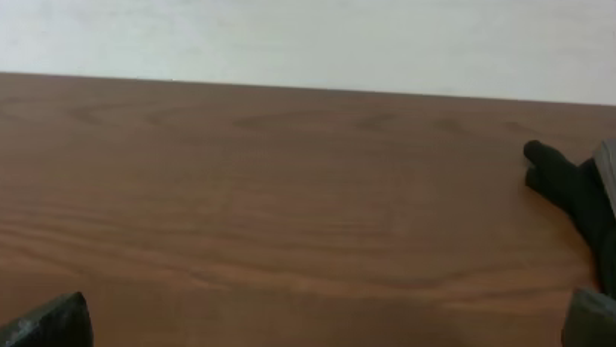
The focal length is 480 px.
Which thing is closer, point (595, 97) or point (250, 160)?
point (250, 160)

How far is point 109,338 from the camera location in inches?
11.61

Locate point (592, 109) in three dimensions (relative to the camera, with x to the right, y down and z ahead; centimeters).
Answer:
(34.5, -7.7, 56.8)

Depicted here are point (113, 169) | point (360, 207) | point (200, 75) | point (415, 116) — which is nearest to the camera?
point (360, 207)

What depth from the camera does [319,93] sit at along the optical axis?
59.8cm

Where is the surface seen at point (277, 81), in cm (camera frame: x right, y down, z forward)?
(-3.8, -11.8, 61.4)

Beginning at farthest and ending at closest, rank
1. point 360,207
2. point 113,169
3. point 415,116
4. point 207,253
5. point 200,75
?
point 200,75 > point 415,116 > point 113,169 > point 360,207 > point 207,253

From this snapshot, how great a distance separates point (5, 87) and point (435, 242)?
56.0 cm

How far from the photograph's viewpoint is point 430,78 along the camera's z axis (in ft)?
1.930

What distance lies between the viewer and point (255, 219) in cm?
39.0

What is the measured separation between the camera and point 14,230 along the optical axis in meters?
0.378

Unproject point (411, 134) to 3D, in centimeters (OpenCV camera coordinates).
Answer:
(11.0, -4.1, 50.9)

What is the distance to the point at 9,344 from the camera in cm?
7.4

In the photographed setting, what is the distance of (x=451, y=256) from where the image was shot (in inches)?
13.92

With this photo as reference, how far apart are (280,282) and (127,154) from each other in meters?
0.230

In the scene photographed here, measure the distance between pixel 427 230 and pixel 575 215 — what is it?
125mm

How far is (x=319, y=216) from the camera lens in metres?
0.394

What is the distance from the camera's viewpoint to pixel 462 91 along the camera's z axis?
594mm

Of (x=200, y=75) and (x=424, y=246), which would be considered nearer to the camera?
(x=424, y=246)

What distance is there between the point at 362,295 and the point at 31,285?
0.726 feet

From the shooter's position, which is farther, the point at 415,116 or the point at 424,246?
the point at 415,116

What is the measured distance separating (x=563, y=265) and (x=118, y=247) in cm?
32.6

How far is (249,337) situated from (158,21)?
437 millimetres
